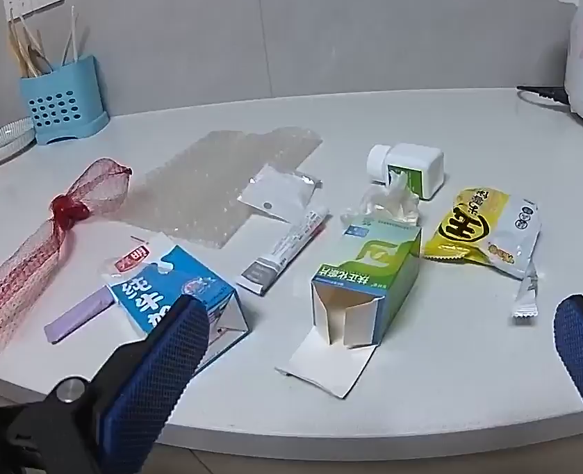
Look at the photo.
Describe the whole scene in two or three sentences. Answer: A white countertop is scattered with what looks like used packaging, including cartons, wrappers, a tube, a white bottle and a sheet of clear bubbly plastic. A red mesh ribbon lies on the left, and a blue holder with sticks in it stands at the back against a grey wall. Dark gripper fingers with blue pads show at the lower left and right edge.
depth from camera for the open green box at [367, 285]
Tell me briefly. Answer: About 24.7 cm from the camera.
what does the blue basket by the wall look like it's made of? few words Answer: Perforated plastic
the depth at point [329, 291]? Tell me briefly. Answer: Roughly 25.5 cm from the viewpoint.
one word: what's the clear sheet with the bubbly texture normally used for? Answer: Packaging
